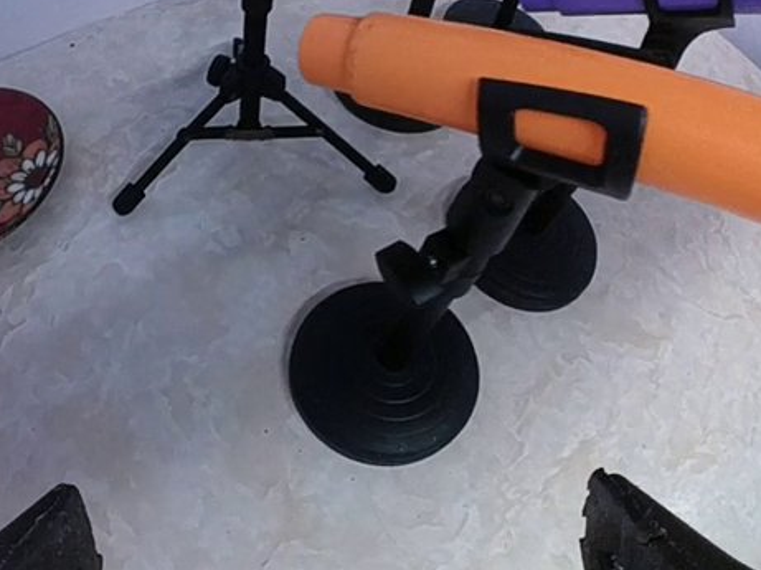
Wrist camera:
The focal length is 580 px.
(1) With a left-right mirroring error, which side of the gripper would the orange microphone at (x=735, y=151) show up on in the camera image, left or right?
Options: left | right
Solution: left
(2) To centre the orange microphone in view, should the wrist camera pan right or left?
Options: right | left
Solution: right
